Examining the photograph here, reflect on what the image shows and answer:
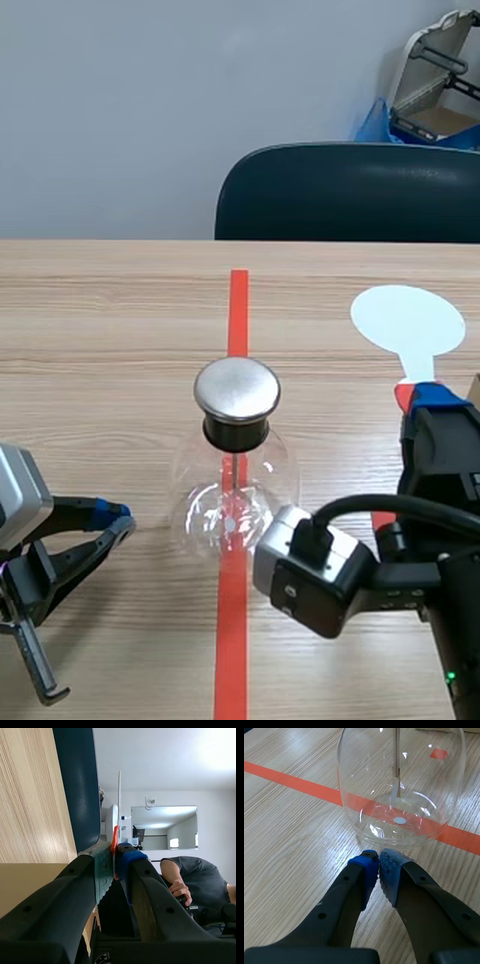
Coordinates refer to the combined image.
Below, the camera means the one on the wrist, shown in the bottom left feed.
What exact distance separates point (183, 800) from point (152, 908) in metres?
2.79

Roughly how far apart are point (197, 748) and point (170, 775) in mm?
544

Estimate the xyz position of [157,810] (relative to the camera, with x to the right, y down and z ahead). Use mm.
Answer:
(564, -506, 2727)

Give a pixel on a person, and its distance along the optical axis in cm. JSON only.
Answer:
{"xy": [204, 882], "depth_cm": 102.7}

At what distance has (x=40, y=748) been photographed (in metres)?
0.38

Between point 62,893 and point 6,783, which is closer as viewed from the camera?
point 62,893

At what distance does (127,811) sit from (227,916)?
6.658ft

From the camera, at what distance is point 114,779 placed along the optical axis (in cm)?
233.9

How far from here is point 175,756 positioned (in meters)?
1.79

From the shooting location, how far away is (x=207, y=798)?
2582 millimetres

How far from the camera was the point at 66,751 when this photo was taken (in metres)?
0.51

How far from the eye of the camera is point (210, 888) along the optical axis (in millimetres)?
1018

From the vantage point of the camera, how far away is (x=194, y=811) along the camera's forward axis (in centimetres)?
266.9

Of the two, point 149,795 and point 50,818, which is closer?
point 50,818

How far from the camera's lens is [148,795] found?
2.67 meters

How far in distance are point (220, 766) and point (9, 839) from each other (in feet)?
7.26

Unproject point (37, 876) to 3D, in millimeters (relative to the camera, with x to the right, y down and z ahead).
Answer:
(-83, 32, 206)

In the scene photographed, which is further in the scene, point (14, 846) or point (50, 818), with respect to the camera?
point (50, 818)
